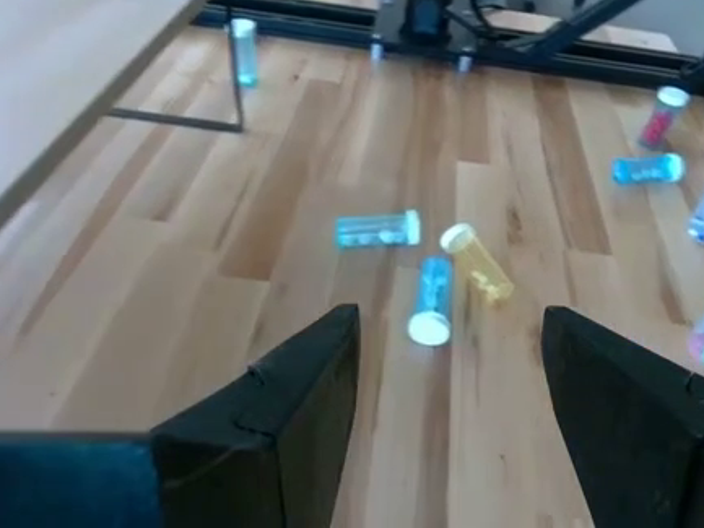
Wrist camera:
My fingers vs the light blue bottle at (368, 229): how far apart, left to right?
Should be 4.6 centimeters to the left.
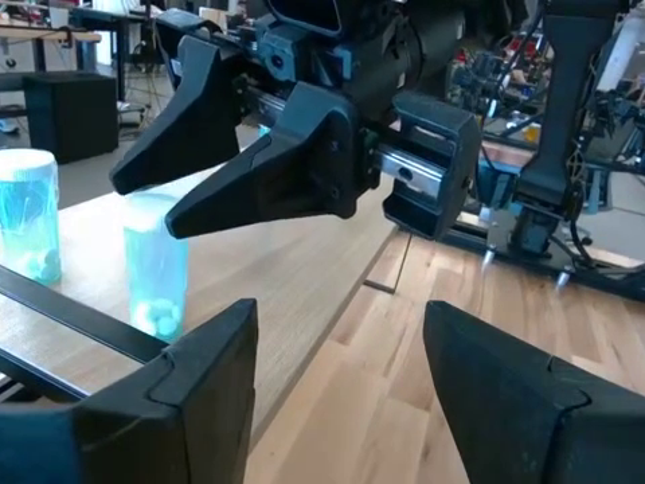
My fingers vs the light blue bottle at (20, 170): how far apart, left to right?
Should be 13.6 centimeters to the left.
